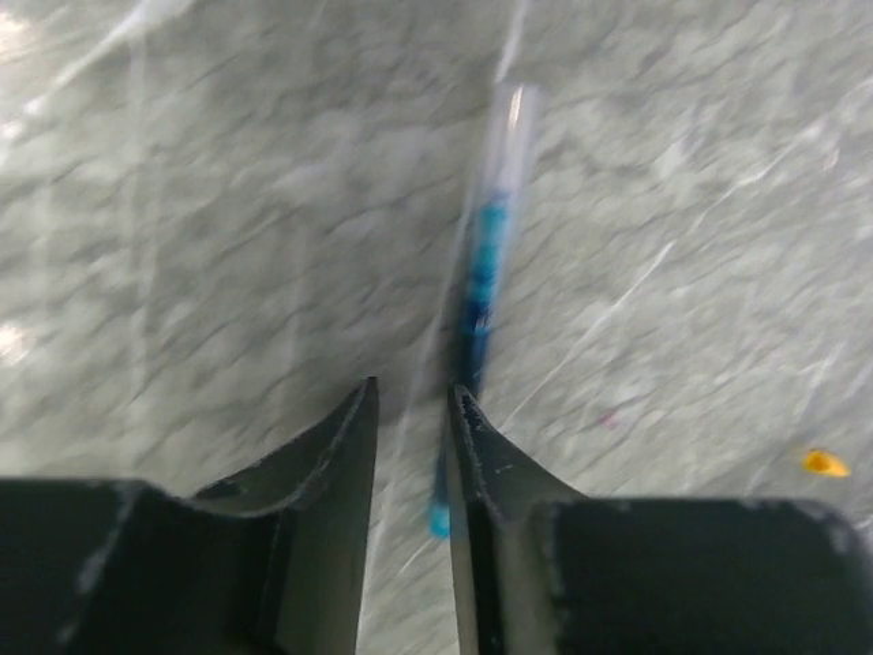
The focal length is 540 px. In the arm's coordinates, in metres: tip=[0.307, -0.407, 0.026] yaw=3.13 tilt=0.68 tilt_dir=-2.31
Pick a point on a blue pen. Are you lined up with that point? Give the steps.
Blue pen: pixel (505, 171)
Where the gripper would land if it went straight down: (399, 379)
Error right in the picture ~ 0.032 m
Error up in the picture ~ 0.057 m
Picture right, in the arm's axes = (cos(yaw), sin(yaw)) = (cos(3.13), sin(3.13)) = (-1.000, 0.012)
Picture up, in the arm's axes = (-sin(yaw), cos(yaw)) = (-0.012, -1.000)
Move = error right * picture right + error up * picture up = 0.032 * (-1.000, 0.012) + 0.057 * (-0.012, -1.000) = (-0.033, -0.057) m
Goal = tip + move = (0.307, -0.407) + (-0.033, -0.057) = (0.274, -0.464) m
Length of the move = sqrt((-0.033)**2 + (-0.057)**2) = 0.066 m
Lined up (within 0.02 m)? 0.066 >= 0.02, so no
